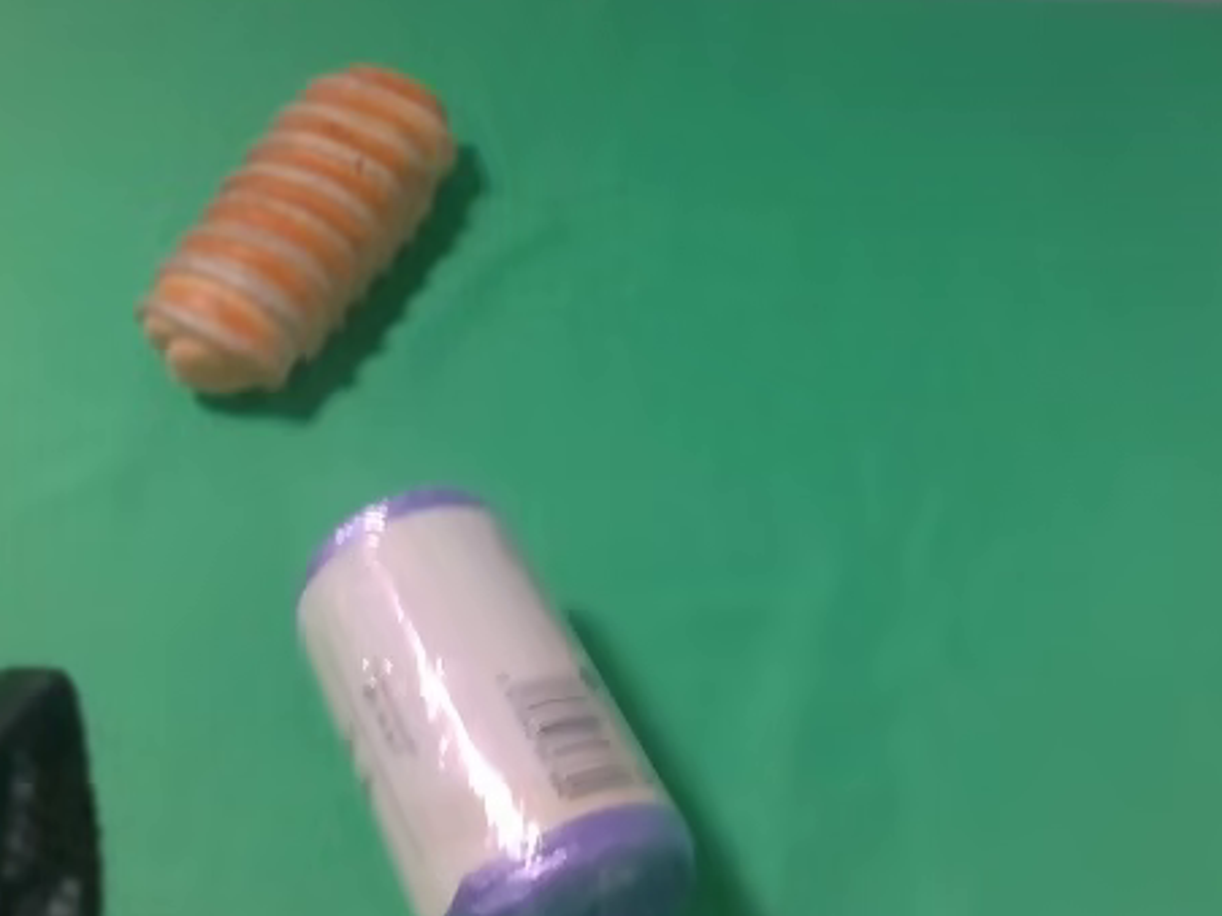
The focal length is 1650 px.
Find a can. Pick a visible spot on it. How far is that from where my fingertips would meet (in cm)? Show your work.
Where the fingertips would meet: at (692, 720), depth ≈ 12.0 cm
Can: at (535, 833), depth ≈ 35.8 cm
Ahead = object depth - fingertip depth = 35.8 - 12.0 = 23.8 cm
Right of the fingertips ≈ -2.9 cm
Down from the fingertips ≈ 8.3 cm
Total distance = sqrt(ahead^2 + right^2 + down^2) = sqrt(23.8^2 + (-2.9)^2 + 8.3^2) = 25.4 cm
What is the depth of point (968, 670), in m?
0.459
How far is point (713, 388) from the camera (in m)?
0.533
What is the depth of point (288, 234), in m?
0.521
